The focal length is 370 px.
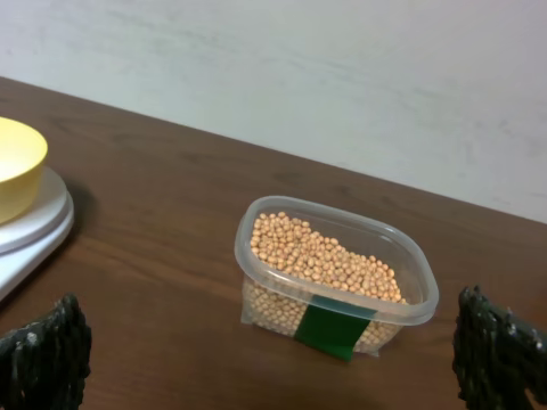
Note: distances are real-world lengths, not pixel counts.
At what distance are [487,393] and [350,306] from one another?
170mm

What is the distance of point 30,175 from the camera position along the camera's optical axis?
27.5 cm

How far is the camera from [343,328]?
0.906 ft

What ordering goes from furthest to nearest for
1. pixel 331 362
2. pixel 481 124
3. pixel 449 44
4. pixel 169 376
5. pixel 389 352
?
pixel 481 124, pixel 449 44, pixel 389 352, pixel 331 362, pixel 169 376

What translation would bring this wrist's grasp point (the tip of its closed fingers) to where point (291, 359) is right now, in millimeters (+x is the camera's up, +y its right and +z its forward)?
(-84, 16, 188)

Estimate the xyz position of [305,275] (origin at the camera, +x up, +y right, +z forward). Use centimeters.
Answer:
(-5.4, 2.5, 28.4)

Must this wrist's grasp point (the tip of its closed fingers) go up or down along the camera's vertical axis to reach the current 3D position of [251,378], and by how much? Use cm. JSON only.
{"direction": "down", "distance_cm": 8.9}

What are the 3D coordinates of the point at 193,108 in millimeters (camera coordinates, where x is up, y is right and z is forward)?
(156, -130, 594)

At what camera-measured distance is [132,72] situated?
22.49 inches

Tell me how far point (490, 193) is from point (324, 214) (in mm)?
421

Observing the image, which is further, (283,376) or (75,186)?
(75,186)

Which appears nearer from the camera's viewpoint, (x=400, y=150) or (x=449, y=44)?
(x=449, y=44)

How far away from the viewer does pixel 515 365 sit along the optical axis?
0.076 m

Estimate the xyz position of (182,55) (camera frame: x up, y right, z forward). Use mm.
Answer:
(226, -137, 553)

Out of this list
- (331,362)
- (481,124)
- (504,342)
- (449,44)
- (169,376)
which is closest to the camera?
(504,342)

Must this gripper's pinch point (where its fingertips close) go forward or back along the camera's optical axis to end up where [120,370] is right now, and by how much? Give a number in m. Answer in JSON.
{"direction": "forward", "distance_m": 0.150}

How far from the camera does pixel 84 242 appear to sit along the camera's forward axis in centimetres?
33.8

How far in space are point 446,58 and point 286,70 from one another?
0.747 feet

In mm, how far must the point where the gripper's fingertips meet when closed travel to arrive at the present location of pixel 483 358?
52

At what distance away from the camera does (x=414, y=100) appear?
560 mm

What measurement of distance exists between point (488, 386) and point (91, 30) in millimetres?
638

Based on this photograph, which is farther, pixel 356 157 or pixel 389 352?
pixel 356 157

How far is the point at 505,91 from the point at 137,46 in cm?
55.0

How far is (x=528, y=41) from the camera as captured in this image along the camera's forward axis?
20.05 inches

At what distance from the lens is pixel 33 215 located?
0.295m

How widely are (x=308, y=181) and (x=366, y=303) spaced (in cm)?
30.6

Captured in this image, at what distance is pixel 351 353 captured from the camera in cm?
29.0
